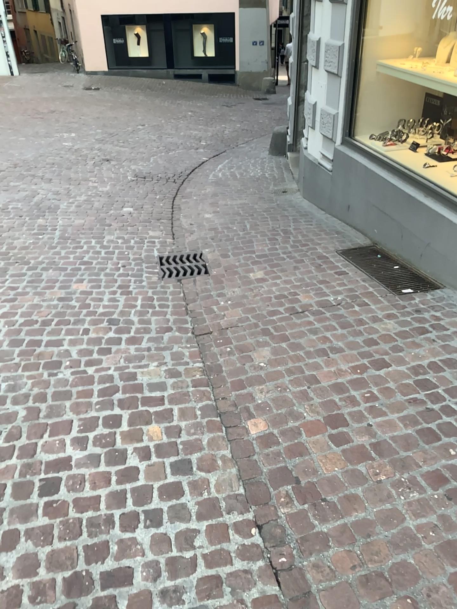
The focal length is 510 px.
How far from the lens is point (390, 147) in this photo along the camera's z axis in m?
4.52

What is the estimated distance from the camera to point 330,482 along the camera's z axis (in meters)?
1.96

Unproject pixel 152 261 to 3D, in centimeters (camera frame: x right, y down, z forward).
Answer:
(-60, -29, 407)

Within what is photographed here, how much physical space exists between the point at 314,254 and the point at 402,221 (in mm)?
716

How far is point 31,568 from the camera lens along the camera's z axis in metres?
1.65

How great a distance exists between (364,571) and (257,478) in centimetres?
52

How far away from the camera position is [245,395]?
2496mm

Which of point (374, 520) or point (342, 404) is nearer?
point (374, 520)

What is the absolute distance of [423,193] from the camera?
3.60 metres

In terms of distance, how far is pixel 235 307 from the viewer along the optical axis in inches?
132

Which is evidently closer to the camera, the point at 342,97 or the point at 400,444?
the point at 400,444

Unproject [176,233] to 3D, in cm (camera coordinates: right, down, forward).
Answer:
(-47, -59, 463)

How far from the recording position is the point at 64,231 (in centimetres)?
460

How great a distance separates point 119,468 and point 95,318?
1334 mm

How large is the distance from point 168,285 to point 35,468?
6.12ft

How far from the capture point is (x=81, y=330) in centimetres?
305

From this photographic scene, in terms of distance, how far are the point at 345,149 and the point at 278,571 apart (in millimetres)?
3672

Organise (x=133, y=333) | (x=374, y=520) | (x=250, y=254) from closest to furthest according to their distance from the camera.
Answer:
(x=374, y=520), (x=133, y=333), (x=250, y=254)

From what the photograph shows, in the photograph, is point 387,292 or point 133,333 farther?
point 387,292

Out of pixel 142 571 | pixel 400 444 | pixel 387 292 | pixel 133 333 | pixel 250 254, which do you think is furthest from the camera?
pixel 250 254

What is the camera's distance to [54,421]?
229 cm

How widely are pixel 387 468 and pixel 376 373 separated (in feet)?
2.13

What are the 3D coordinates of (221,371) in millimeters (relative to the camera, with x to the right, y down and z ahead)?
(-32, 386, 2691)
